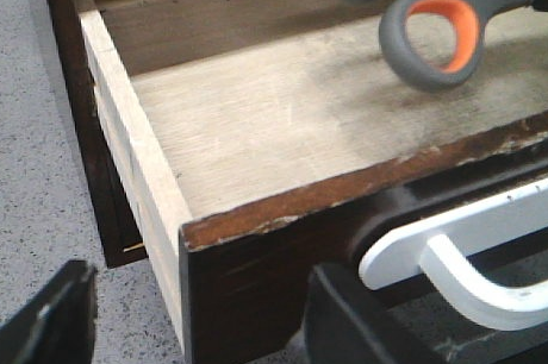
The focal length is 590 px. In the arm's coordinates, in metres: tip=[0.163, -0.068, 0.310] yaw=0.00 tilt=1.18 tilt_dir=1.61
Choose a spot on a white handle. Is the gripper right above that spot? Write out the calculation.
White handle: pixel (496, 307)
Spot straight below the gripper: below the picture
Error right in the picture: about 0.081 m
Error up in the picture: about 0.027 m
Picture right, in the arm's axes = (cos(yaw), sin(yaw)) = (cos(0.00), sin(0.00)) = (1.000, 0.000)
Picture up, in the arm's axes = (-sin(yaw), cos(yaw)) = (0.000, 1.000)
Move = error right * picture right + error up * picture up = 0.081 * (1.000, 0.000) + 0.027 * (0.000, 1.000) = (0.081, 0.027) m
New position = tip + move = (0.163, -0.068) + (0.081, 0.027) = (0.244, -0.041) m
Distance to move = sqrt(0.081^2 + 0.027^2) = 0.085 m
Lined up (within 0.02 m)? 0.085 >= 0.02, so no
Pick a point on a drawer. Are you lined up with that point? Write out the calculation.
Drawer: pixel (268, 142)
Spot straight below the gripper: below the picture
Error right in the picture: about 0.028 m
Error up in the picture: about 0.141 m
Picture right, in the arm's axes = (cos(yaw), sin(yaw)) = (cos(0.00), sin(0.00)) = (1.000, 0.000)
Picture up, in the arm's axes = (-sin(yaw), cos(yaw)) = (0.000, 1.000)
Move = error right * picture right + error up * picture up = 0.028 * (1.000, 0.000) + 0.141 * (0.000, 1.000) = (0.028, 0.141) m
New position = tip + move = (0.163, -0.068) + (0.028, 0.141) = (0.191, 0.073) m
Distance to move = sqrt(0.028^2 + 0.141^2) = 0.144 m
Lined up (within 0.02 m)? 0.144 >= 0.02, so no
